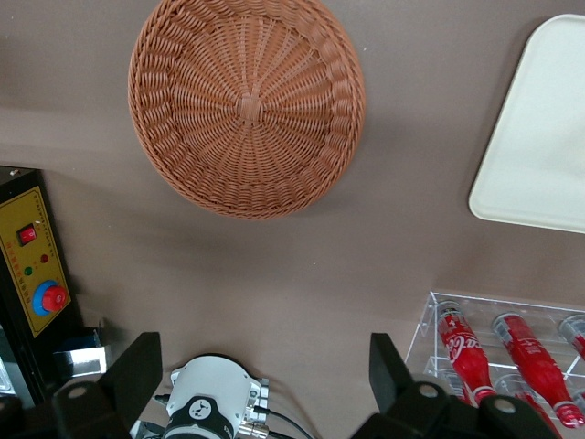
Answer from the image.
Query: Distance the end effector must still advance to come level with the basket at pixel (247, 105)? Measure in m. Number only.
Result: 0.344
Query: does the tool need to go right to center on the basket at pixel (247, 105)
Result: no
